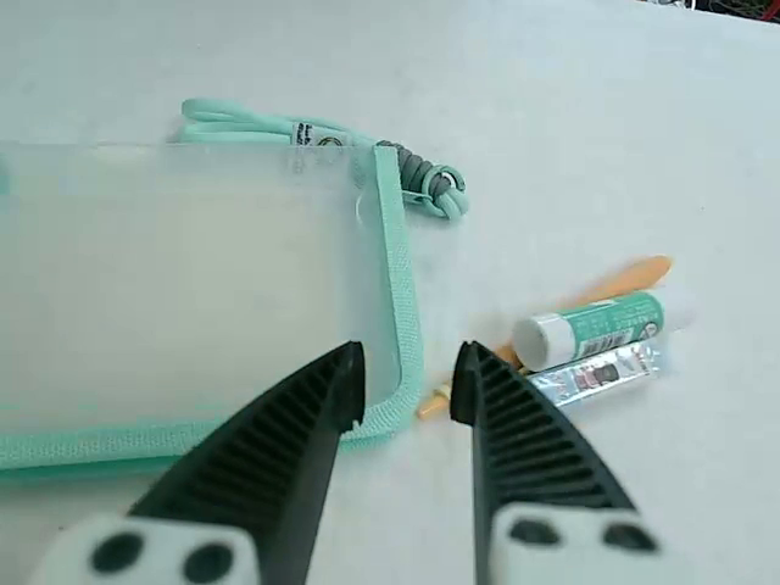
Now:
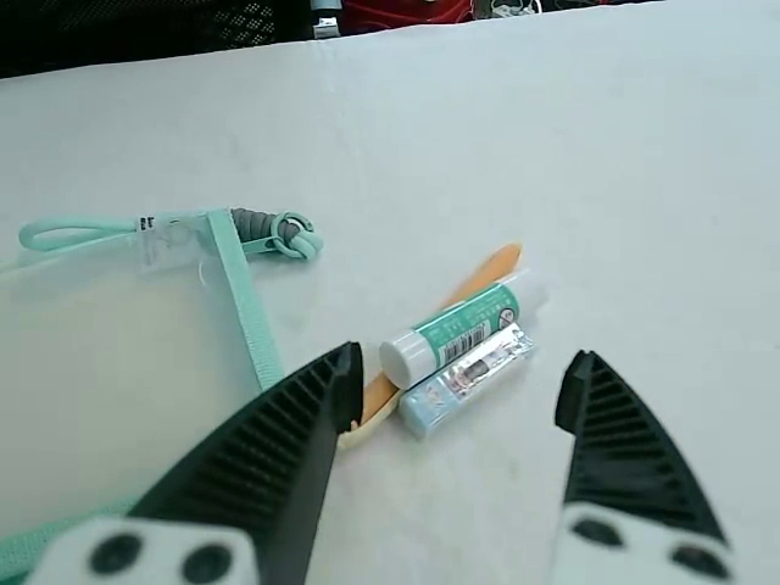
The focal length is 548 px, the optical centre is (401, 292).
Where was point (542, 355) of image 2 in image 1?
[670, 379]
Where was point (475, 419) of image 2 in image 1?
[590, 421]
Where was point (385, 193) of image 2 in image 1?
[542, 165]
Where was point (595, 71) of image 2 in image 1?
out of view
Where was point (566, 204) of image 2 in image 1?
[725, 231]
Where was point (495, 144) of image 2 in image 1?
[664, 147]
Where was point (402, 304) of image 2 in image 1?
[538, 283]
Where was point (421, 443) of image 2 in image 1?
hidden
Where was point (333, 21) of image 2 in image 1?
out of view
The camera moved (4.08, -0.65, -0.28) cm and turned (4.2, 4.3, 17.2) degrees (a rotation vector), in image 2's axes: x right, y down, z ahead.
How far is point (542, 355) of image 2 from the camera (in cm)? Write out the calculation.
In image 1: (670, 379)
Lens distortion: small
With the camera's turn undone = (670, 379) rotated by (-4.2, -4.3, -17.2) degrees = (642, 341)
Shift in x = 642 - 542 = 100 px
Pixels from centre = 642 - 401 = 241 px
Depth = (focal length * move right - pixels from centre * move ahead) / shift = (548 * 4.08 - 241 * (-0.28)) / 100 = (2235.84 - (-67.48)) / 100 = 2303.32 / 100 = 23.0 cm
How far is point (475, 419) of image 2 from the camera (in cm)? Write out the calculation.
In image 1: (590, 421)
Lens distortion: small
With the camera's turn undone = (590, 421) rotated by (-4.2, -4.3, -17.2) degrees = (583, 404)
Shift in x = 583 - 475 = 108 px
Pixels from centre = 583 - 401 = 182 px
Depth = (focal length * move right - pixels from centre * move ahead) / shift = (548 * 4.08 - 182 * (-0.28)) / 108 = (2235.84 - (-50.96)) / 108 = 2286.8 / 108 = 21.2 cm
